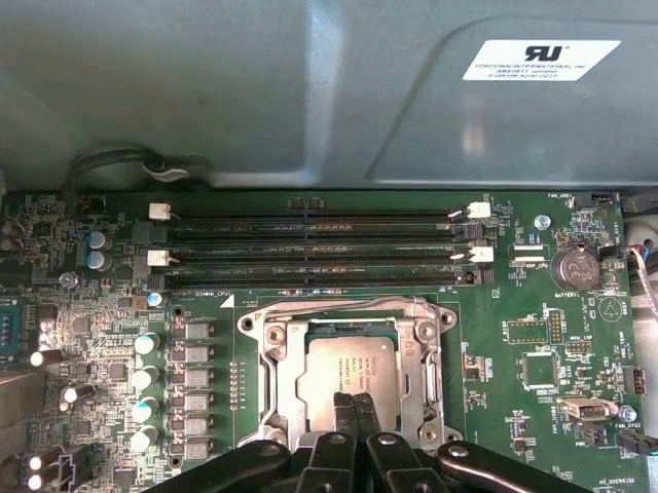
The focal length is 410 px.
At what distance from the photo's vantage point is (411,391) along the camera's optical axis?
18.3 centimetres

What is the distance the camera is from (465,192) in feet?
0.66

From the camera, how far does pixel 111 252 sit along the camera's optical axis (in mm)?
188

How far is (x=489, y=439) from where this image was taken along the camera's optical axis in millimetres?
190

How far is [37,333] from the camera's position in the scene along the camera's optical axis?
18.2cm

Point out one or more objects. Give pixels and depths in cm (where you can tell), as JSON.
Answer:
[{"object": "small flat square cpu", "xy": [350, 364], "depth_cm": 18.1}, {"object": "grey metal case wall", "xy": [258, 92], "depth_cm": 11.7}, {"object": "thin wire levers", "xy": [380, 300]}]

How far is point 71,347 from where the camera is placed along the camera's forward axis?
0.18m

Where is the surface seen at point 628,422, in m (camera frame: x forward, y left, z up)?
(0.195, -0.145, -0.083)

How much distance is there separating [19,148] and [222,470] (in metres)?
0.13

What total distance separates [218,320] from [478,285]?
0.412 ft

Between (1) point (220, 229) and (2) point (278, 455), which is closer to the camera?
(2) point (278, 455)

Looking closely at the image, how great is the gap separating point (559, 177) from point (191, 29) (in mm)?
176

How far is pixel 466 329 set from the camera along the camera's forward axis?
0.20 m

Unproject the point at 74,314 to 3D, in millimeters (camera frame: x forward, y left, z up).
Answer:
(184, 116, -29)

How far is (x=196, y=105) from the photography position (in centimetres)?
12.4

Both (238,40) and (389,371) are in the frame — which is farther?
(389,371)

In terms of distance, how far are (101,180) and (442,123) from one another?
14.5cm
